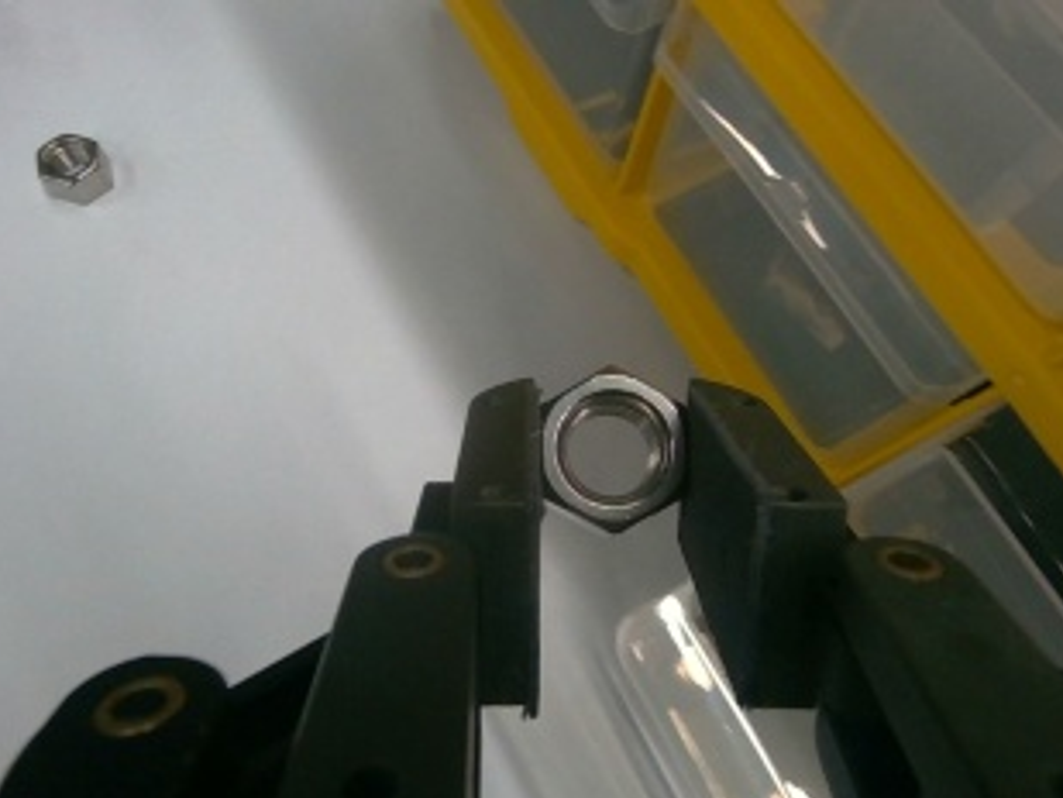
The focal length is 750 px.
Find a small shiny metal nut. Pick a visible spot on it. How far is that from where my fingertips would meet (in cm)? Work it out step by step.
Where the fingertips would meet: pixel (601, 455), depth: about 11.2 cm
Small shiny metal nut: pixel (73, 170), depth: about 27.0 cm
Ahead = object depth - fingertip depth = 27.0 - 11.2 = 15.8 cm
Right of the fingertips: about -17.9 cm
Down from the fingertips: about -9.4 cm
Distance = sqrt(ahead^2 + right^2 + down^2) = sqrt(15.8^2 + (-17.9)^2 + (-9.4)^2) = 25.7 cm
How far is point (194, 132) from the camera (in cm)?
28.4
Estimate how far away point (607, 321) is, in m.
0.273
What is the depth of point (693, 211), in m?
0.239
